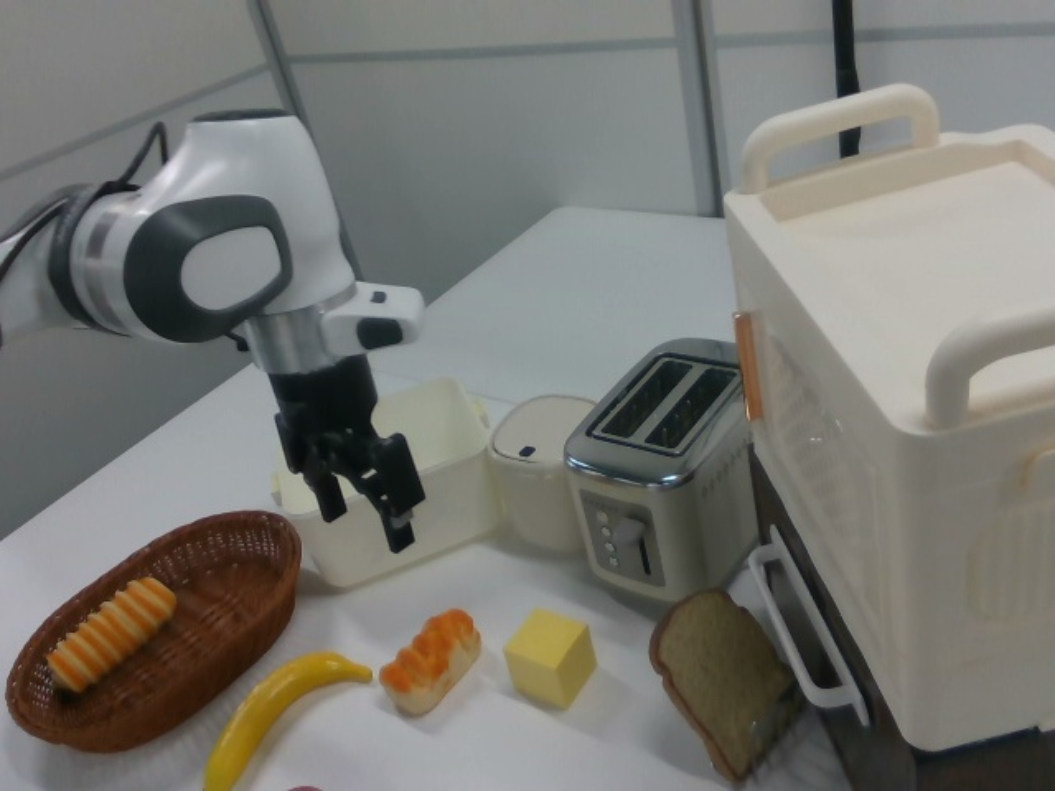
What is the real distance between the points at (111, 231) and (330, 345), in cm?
16.4
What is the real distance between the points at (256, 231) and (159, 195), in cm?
6.1
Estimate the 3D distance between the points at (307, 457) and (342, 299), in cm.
15.7
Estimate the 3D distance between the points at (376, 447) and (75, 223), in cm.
25.1
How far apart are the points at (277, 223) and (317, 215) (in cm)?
3.7
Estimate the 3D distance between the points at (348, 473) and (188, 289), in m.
0.21
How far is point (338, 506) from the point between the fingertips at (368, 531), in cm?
4.4
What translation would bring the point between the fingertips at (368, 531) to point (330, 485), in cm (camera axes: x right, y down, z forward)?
-3.5, -3.7, 1.7
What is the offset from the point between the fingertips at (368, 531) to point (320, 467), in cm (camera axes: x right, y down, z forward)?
-3.7, -5.4, -1.2
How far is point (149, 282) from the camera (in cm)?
59.9
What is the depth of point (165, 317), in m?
0.61
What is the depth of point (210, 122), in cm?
64.5
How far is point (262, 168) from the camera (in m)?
0.65
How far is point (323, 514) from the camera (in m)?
0.85
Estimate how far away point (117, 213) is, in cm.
62.0
